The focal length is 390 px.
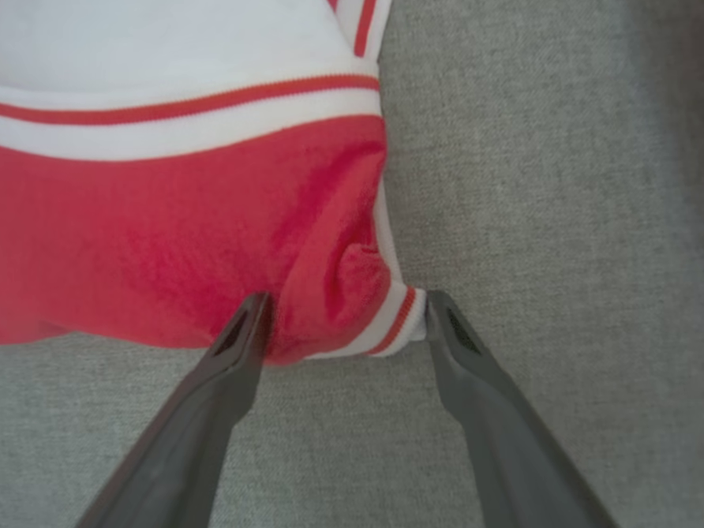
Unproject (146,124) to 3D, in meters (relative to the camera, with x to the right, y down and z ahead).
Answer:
(-0.059, -0.040, 0.111)

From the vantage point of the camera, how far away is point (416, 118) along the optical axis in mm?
103

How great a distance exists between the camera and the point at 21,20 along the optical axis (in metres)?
0.120

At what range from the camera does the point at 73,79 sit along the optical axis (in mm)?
117

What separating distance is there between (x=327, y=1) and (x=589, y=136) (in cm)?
7.7

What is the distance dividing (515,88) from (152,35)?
10.5cm

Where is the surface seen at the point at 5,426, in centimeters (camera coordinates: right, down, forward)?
(-11.0, 5.2, 12.2)

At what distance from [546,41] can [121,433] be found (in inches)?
6.37

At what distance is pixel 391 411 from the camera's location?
10.3cm

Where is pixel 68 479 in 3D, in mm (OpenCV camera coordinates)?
(-88, 67, 119)

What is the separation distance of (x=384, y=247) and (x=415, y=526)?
75mm

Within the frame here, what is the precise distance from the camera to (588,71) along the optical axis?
96 mm

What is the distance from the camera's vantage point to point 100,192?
0.373 ft

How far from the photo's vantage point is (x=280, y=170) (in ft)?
0.339

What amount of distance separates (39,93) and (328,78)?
0.295ft

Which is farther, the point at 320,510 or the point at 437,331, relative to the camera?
the point at 320,510

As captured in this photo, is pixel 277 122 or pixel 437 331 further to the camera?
pixel 277 122

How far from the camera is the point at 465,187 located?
0.328ft

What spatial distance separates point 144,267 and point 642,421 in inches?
5.35

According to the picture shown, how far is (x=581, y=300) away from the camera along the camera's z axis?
9.5 centimetres
